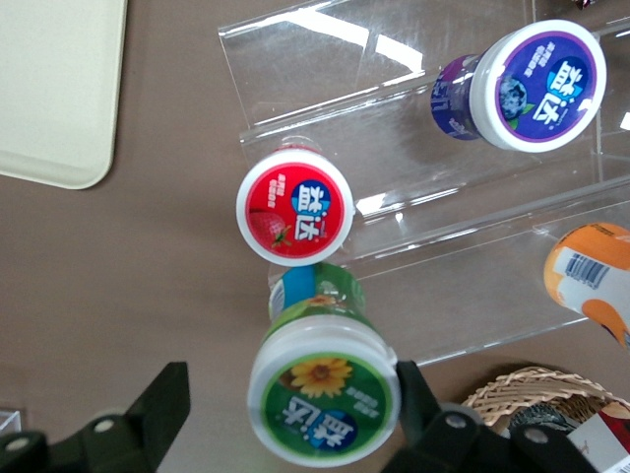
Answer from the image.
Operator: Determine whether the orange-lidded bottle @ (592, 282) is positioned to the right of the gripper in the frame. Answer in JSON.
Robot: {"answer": true}
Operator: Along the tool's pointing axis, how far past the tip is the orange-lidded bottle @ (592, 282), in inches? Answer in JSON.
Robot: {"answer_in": 1}
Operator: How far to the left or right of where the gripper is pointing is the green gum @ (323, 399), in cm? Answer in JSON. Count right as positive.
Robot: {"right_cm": 1}
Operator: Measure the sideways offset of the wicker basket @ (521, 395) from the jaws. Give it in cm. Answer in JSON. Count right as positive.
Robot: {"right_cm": 20}
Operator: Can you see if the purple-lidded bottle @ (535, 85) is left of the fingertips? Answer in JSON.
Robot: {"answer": false}
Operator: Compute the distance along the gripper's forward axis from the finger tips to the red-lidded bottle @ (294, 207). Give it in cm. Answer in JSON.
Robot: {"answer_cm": 3}
